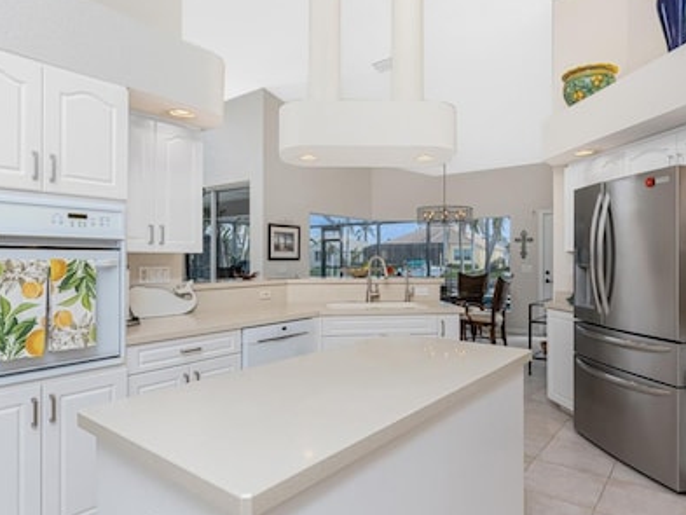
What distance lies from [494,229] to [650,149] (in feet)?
18.6

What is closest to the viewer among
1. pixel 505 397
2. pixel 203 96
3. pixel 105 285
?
pixel 505 397

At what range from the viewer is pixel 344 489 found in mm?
1007

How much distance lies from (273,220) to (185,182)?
4359 mm

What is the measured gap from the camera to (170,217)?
2.87 metres

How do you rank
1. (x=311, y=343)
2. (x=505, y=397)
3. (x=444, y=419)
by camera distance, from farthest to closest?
(x=311, y=343), (x=505, y=397), (x=444, y=419)

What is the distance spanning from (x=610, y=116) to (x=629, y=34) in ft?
3.58

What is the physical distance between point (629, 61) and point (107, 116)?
146 inches

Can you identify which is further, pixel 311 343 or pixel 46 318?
pixel 311 343

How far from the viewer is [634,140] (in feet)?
10.4

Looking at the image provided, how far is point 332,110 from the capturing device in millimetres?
2513

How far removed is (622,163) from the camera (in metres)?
3.28

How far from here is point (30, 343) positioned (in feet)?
6.18

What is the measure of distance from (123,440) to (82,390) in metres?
1.27

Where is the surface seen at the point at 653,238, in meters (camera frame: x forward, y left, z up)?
(2.55, -1.70, 0.10)

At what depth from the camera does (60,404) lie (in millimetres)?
2015

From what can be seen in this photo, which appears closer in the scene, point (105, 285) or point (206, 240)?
point (105, 285)

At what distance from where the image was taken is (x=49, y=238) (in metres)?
2.01

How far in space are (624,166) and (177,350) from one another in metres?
3.13

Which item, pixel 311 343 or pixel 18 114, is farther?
pixel 311 343

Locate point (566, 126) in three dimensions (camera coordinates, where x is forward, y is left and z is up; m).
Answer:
(3.52, -1.67, 0.97)

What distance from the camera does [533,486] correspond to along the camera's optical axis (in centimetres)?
259

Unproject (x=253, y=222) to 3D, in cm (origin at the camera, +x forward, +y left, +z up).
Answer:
(721, 133, 52)
